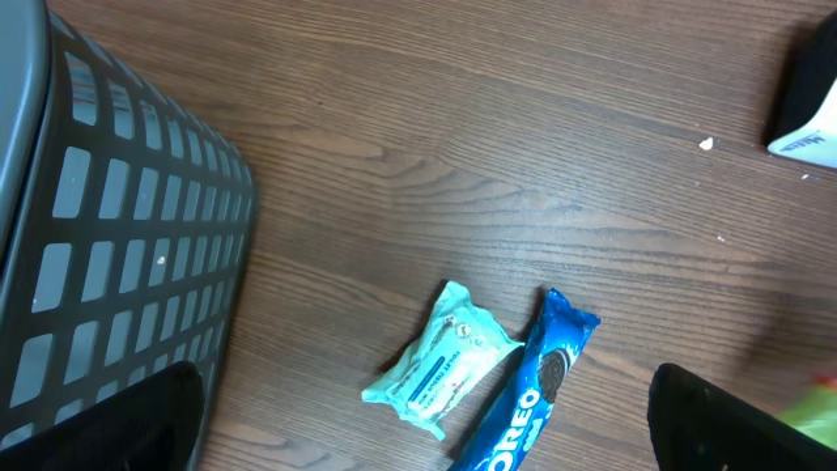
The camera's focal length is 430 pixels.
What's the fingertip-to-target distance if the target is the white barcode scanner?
40.3 centimetres
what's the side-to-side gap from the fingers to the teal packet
3.6 centimetres right
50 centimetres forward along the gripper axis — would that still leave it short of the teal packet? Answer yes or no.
no
